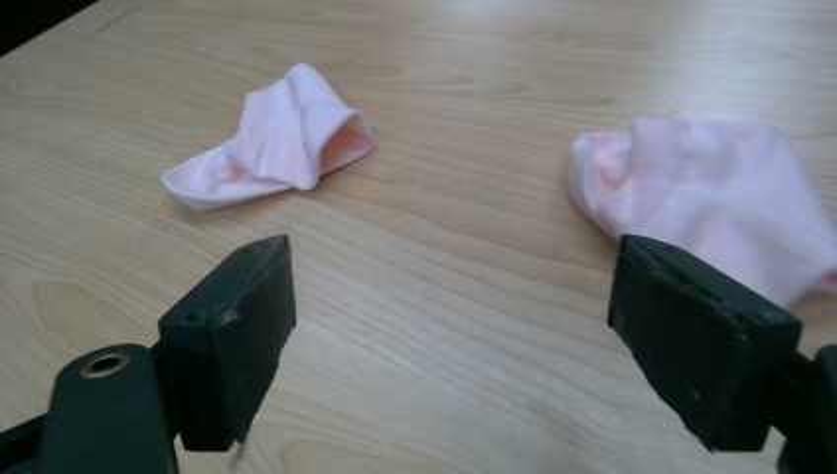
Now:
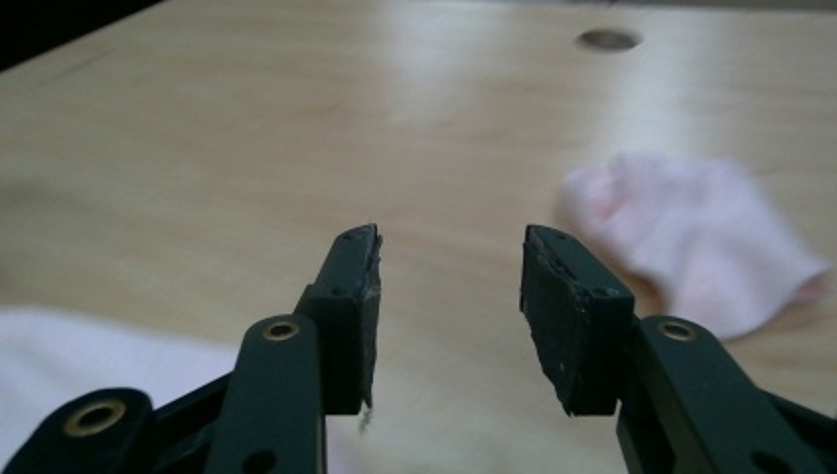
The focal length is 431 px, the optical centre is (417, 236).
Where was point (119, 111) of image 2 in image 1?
[151, 65]
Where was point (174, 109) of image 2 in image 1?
[200, 63]
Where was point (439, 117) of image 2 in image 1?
[454, 71]
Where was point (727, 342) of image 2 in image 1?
hidden
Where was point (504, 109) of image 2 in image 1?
[525, 62]
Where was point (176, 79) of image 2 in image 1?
[204, 30]
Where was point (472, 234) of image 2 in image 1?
[467, 203]
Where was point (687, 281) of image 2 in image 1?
hidden
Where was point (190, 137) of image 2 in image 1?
[212, 93]
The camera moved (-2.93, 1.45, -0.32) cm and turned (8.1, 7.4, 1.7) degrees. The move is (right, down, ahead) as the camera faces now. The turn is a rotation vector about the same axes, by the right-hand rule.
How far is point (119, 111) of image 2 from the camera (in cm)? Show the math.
Match in image 1: (151, 65)
Lens distortion: small
Without the rotation = (151, 65) rotated by (-8.1, -7.4, -1.7) degrees = (77, 129)
Shift in x = 77 - 119 = -42 px
Pixels from centre = 77 - 417 = -340 px
Depth = (focal length × move right - pixels from centre × move ahead) / shift = (431 × (-2.93) - (-340) × (-0.32)) / (-42) = (-1262.83 - 108.8) / (-42) = -1371.63 / (-42) = 32.7 cm
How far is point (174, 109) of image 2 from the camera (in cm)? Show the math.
Match in image 1: (200, 63)
Lens distortion: small
Without the rotation = (200, 63) rotated by (-8.1, -7.4, -1.7) degrees = (133, 128)
Shift in x = 133 - 174 = -41 px
Pixels from centre = 133 - 417 = -284 px
Depth = (focal length × move right - pixels from centre × move ahead) / shift = (431 × (-2.93) - (-284) × (-0.32)) / (-41) = (-1262.83 - 90.88) / (-41) = -1353.71 / (-41) = 33.0 cm
